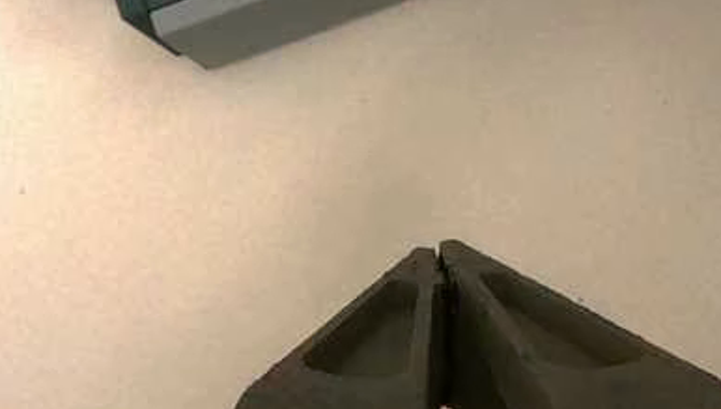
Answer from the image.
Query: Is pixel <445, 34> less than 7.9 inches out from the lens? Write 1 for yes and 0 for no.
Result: 0
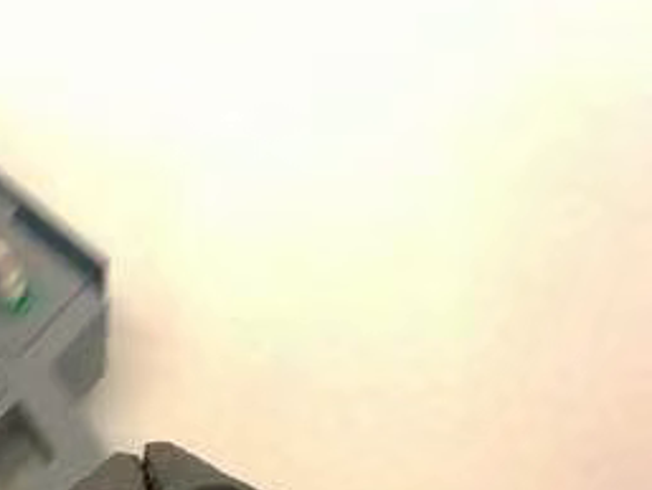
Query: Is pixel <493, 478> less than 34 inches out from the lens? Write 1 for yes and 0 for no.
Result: 1
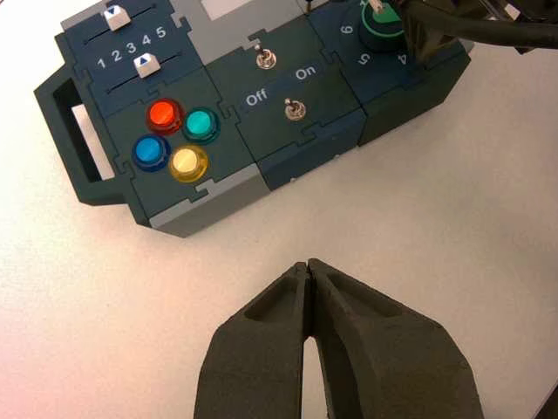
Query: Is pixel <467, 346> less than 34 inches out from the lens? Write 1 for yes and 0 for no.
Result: 1
